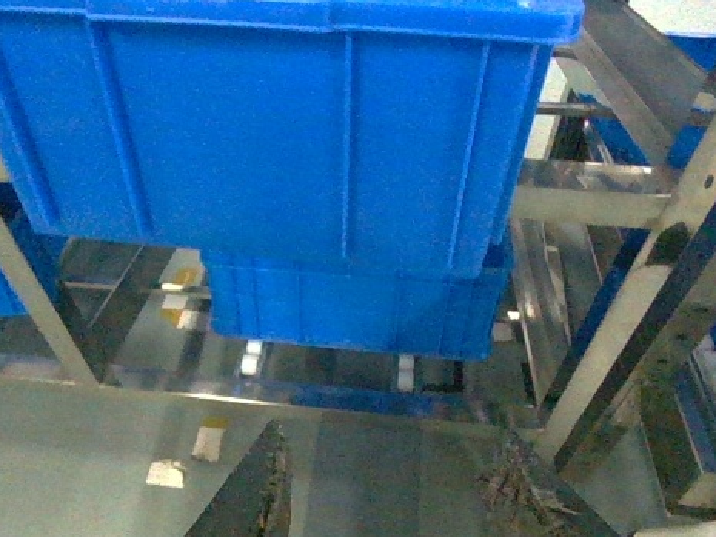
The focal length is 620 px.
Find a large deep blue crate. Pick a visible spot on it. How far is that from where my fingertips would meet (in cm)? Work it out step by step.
Where the fingertips would meet: pixel (388, 448), depth ≈ 10.1 cm
Large deep blue crate: pixel (274, 300), depth ≈ 87.7 cm
Forward = object depth - fingertip depth = 87.7 - 10.1 = 77.6 cm
Right of the fingertips ≈ -9.2 cm
Down from the fingertips ≈ -3.5 cm
Total distance = sqrt(forward^2 + right^2 + down^2) = sqrt(77.6^2 + (-9.2)^2 + (-3.5)^2) = 78.2 cm
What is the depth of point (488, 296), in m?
0.83
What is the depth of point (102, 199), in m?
0.40
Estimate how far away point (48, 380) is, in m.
0.89
